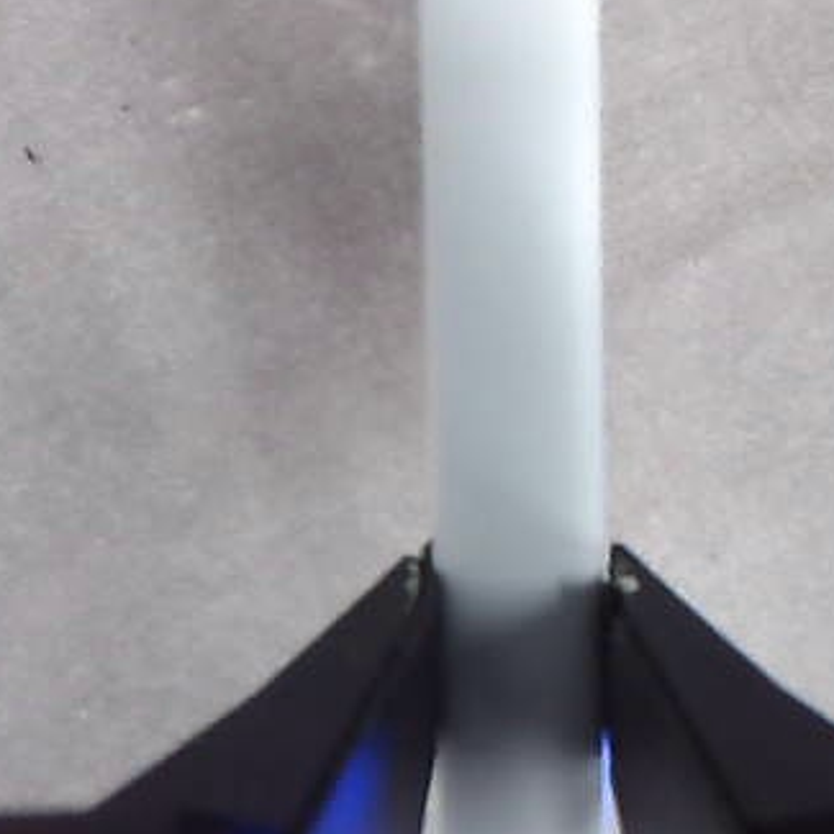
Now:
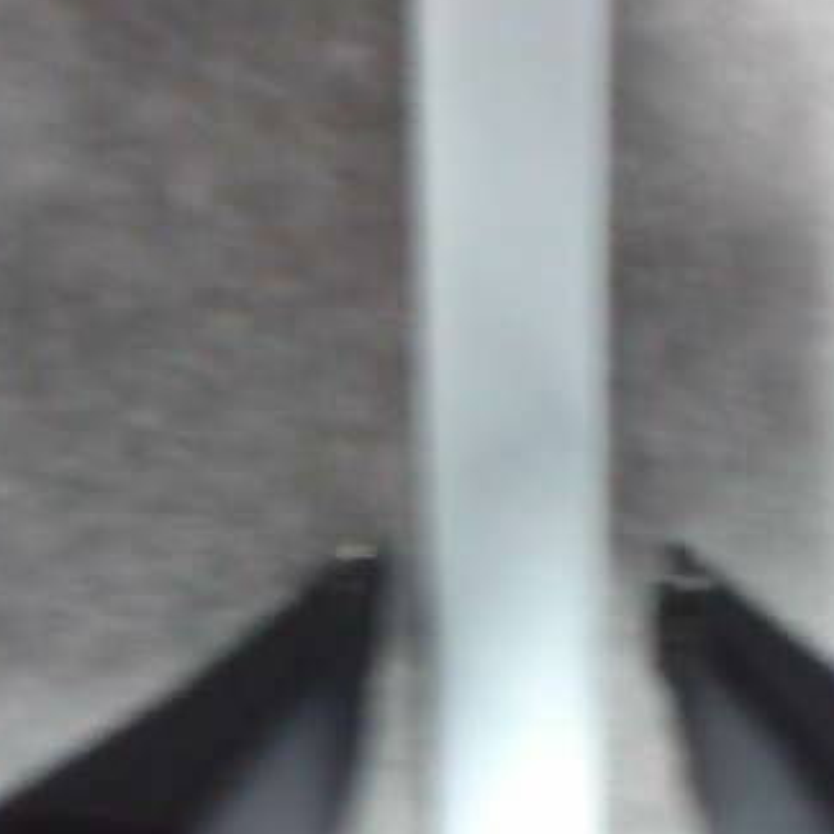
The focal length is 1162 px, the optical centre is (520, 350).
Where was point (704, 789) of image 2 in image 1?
on the gripper
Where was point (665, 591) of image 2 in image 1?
on the gripper
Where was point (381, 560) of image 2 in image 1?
on the gripper
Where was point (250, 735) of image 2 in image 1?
on the gripper
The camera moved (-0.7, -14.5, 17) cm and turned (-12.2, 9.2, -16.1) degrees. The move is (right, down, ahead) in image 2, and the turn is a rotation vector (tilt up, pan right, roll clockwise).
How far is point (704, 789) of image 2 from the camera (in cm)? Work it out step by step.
In image 1: it moves with the camera, so can't triangulate
Estimated depth ≈ 11.2 cm
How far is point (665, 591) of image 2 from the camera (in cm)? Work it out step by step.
In image 1: it moves with the camera, so can't triangulate
Estimated depth ≈ 12.6 cm
